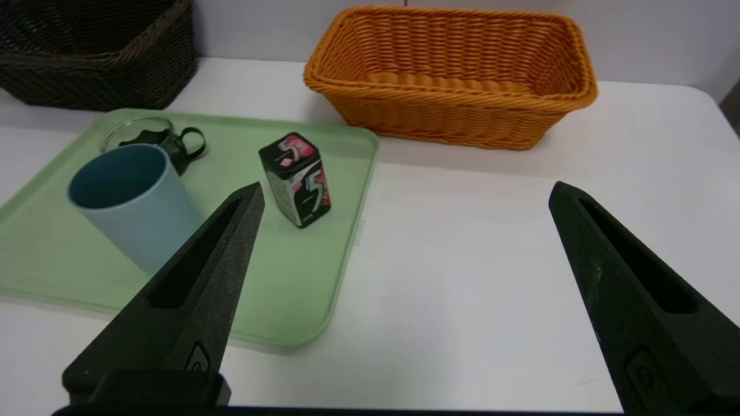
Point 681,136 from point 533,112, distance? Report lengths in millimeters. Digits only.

217

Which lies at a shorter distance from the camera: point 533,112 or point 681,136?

point 533,112

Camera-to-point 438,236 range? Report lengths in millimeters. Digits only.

357

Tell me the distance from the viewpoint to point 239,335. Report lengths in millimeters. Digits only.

299

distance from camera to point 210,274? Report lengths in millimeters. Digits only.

81

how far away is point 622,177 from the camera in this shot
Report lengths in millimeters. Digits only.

391

